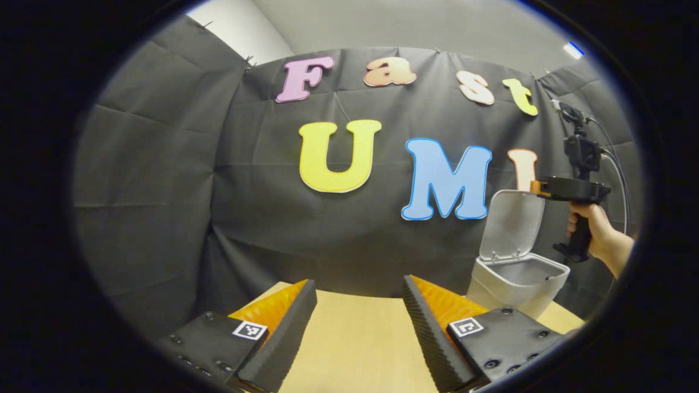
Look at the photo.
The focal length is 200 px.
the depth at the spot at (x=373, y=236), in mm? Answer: 758
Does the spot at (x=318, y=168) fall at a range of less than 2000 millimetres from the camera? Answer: yes
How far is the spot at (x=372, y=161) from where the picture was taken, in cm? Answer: 77.3
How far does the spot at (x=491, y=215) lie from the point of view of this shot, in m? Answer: 0.422
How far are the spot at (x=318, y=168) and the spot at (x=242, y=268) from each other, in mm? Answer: 716
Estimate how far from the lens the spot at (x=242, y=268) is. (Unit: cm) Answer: 83.5
